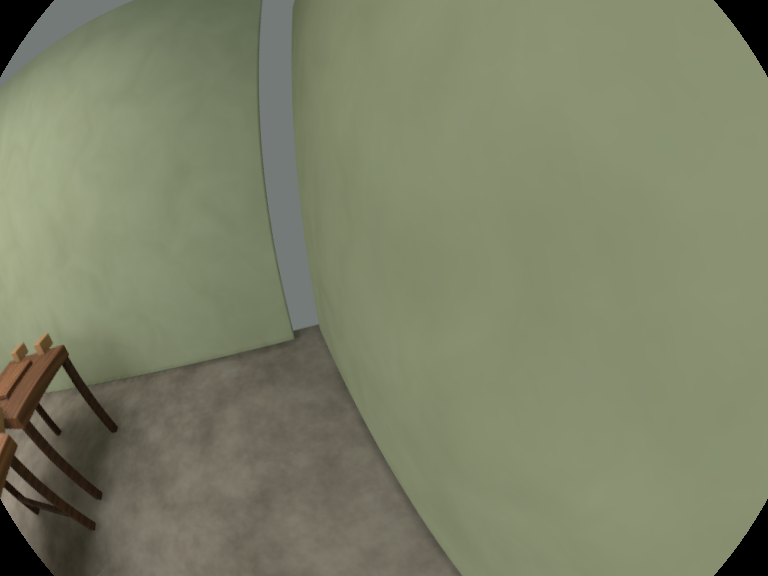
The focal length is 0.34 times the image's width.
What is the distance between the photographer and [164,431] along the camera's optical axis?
1.088m

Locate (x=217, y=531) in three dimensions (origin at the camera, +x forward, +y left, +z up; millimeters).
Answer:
(649, 751, -1098)

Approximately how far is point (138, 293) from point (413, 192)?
2.030 metres

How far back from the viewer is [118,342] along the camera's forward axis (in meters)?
1.308

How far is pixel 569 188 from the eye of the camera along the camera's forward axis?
0.564 ft

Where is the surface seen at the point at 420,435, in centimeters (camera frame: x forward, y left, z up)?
(60.4, -9.4, -38.0)

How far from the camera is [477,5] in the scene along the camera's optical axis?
158mm

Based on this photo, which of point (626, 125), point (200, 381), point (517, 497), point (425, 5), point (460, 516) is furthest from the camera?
point (200, 381)

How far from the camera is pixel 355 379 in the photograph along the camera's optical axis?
3.984 ft

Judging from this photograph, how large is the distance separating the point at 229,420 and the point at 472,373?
1.557m

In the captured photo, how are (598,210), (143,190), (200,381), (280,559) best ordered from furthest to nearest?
(200,381) > (143,190) > (280,559) > (598,210)

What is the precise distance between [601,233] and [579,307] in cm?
6.9

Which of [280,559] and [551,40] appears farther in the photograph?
[280,559]

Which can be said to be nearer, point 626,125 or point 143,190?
point 626,125

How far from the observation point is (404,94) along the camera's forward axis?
13.40 inches

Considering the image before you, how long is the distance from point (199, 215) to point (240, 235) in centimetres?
32.2

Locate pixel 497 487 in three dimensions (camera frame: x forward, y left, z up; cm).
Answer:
(33.2, -19.4, -34.2)

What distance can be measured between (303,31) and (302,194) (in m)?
0.982

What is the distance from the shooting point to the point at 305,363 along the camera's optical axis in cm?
177.5

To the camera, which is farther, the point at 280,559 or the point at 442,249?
the point at 280,559

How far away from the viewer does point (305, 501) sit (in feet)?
2.896

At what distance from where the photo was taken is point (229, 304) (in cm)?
167.9

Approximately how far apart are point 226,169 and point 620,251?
5.981 ft
